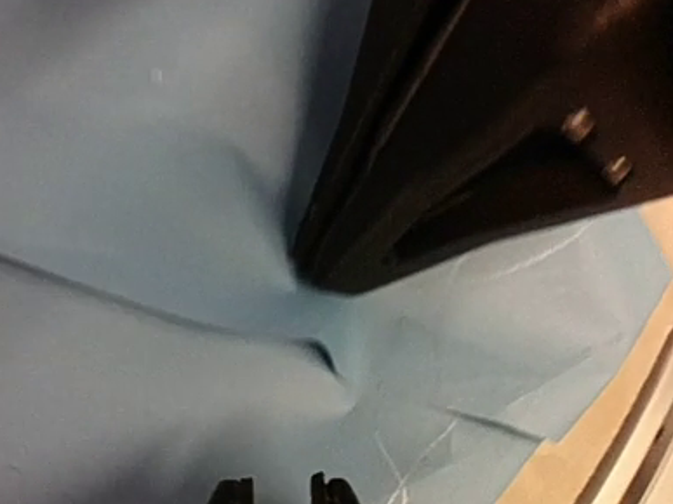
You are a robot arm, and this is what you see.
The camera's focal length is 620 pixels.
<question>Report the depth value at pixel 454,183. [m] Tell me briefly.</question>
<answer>The depth is 0.100 meters.</answer>
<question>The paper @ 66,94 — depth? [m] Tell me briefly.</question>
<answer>Somewhere near 0.121 meters.</answer>
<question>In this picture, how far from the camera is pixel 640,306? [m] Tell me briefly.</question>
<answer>It's 0.158 meters away.</answer>
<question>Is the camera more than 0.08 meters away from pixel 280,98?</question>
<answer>Yes.</answer>
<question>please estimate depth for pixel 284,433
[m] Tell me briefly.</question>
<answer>Pixel 284,433 sits about 0.124 meters away.</answer>
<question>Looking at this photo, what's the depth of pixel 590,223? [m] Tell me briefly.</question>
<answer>About 0.156 meters from the camera.</answer>
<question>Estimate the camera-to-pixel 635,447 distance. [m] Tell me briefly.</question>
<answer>Somewhere near 0.163 meters.</answer>
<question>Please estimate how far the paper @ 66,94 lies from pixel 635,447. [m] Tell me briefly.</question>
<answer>Approximately 0.179 meters.</answer>
